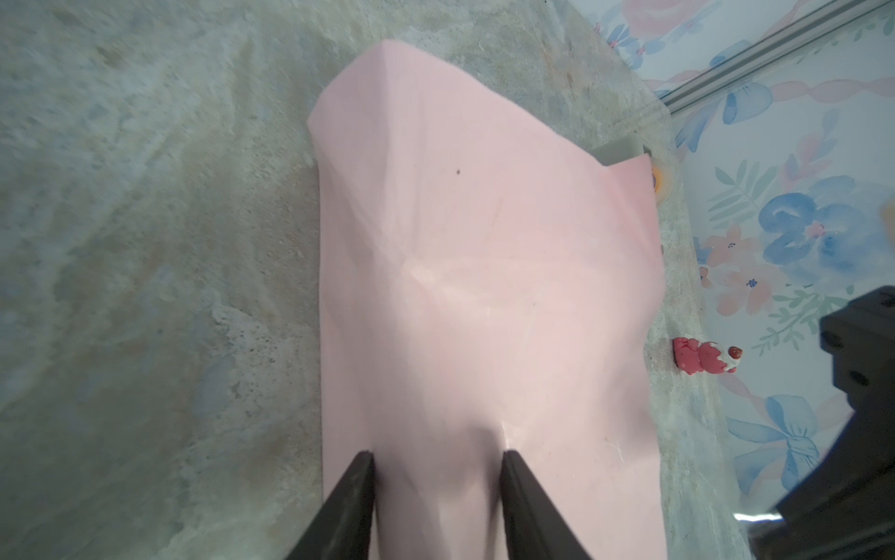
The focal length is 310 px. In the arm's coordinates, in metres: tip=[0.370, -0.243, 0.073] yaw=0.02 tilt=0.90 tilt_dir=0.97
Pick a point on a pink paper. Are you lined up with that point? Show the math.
Pink paper: at (492, 283)
Going straight down, the gripper lands at: (438, 468)
Offset right in the image ≈ 0.005 m
Offset up in the image ≈ 0.050 m
Image right, in the arm's axes = (cos(yaw), sin(yaw)) = (cos(0.02), sin(0.02)) = (1.000, 0.020)
Image up, in the arm's axes = (-sin(yaw), cos(yaw)) = (-0.020, 1.000)
Move = offset right × image right + offset up × image up = 0.005 × (1.000, 0.020) + 0.050 × (-0.020, 1.000) = (0.004, 0.050) m
Target = tip + move = (0.370, -0.243) + (0.004, 0.050) = (0.374, -0.193) m
Length of the move = √(0.004² + 0.050²) = 0.050 m
Lined up (within 0.02 m)? 0.050 ≥ 0.02, so no
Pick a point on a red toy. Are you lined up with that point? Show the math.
Red toy: at (697, 358)
Going straight down, the gripper lands at: (438, 468)
Offset right in the image ≈ 0.440 m
Offset up in the image ≈ 0.033 m
Image right, in the arm's axes = (cos(yaw), sin(yaw)) = (cos(0.02), sin(0.02)) = (1.000, 0.020)
Image up, in the arm's axes = (-sin(yaw), cos(yaw)) = (-0.020, 1.000)
Move = offset right × image right + offset up × image up = 0.440 × (1.000, 0.020) + 0.033 × (-0.020, 1.000) = (0.439, 0.042) m
Target = tip + move = (0.370, -0.243) + (0.439, 0.042) = (0.809, -0.201) m
Length of the move = √(0.439² + 0.042²) = 0.441 m
Lined up (within 0.02 m)? 0.441 ≥ 0.02, so no
